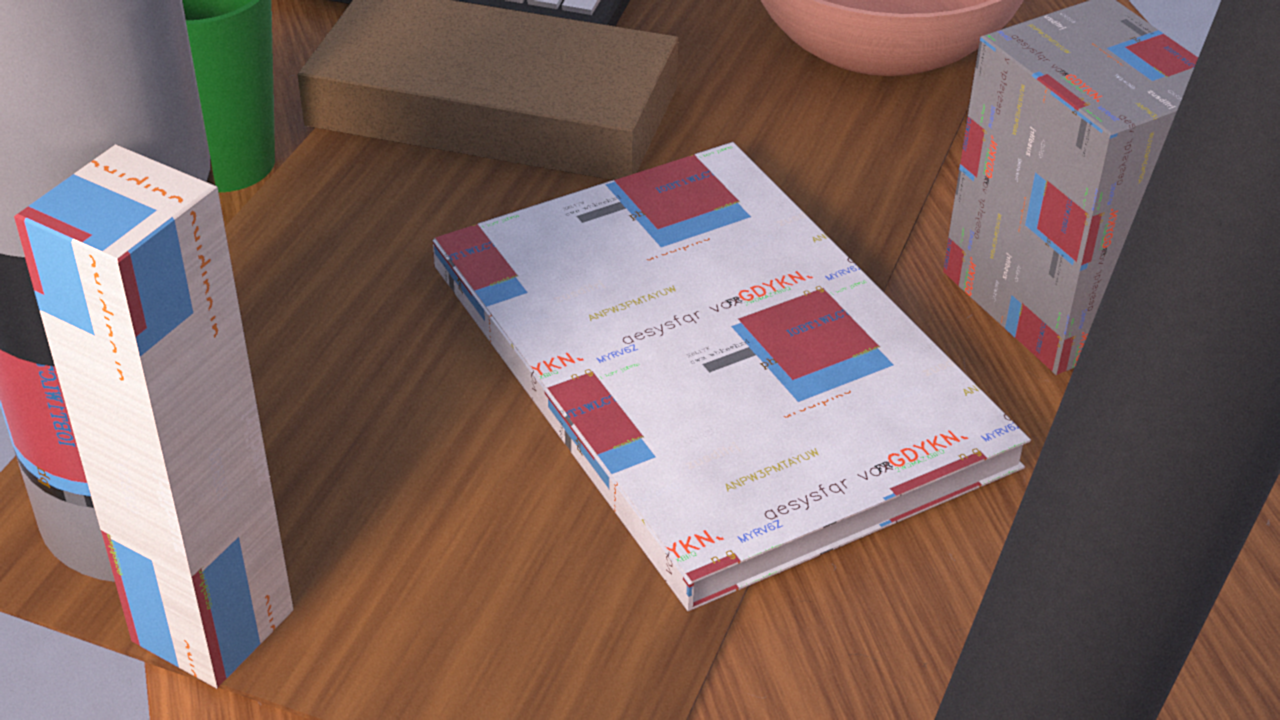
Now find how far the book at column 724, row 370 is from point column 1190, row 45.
about 198 cm
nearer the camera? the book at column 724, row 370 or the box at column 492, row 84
the book
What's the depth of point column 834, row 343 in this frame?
about 76 cm
